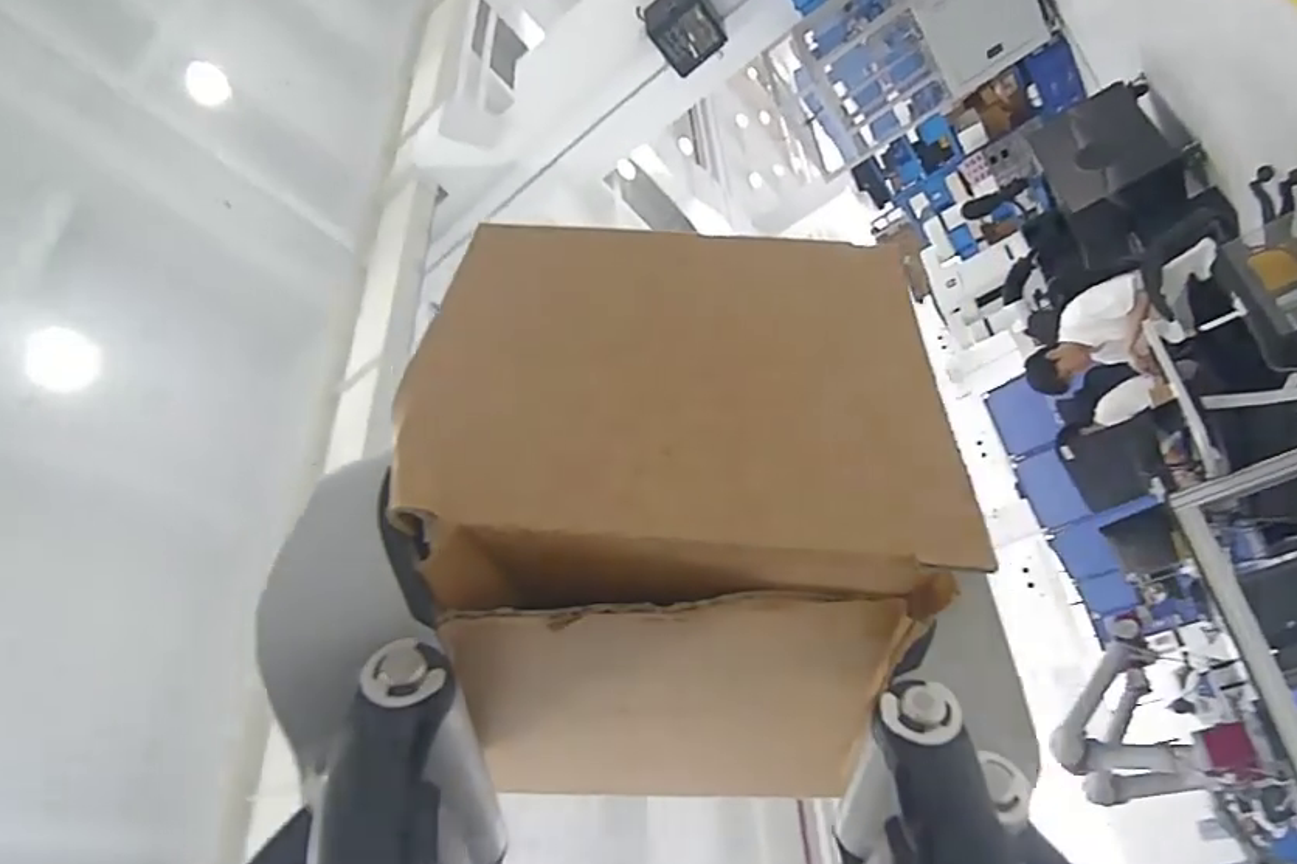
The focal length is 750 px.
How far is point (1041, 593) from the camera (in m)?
7.239
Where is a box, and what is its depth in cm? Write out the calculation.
Location: (678, 472)
Edge pixels: (392, 506), (981, 519)
Size in the image = sqrt((981 - 392)^2 + (519 - 506)^2) = 589 px
Actual size: about 7.8 cm
Depth = focal length * actual size / size in the image = 750 * 7.8 / 589 = 9.9 cm
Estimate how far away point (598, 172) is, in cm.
756.8
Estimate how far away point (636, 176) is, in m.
8.628
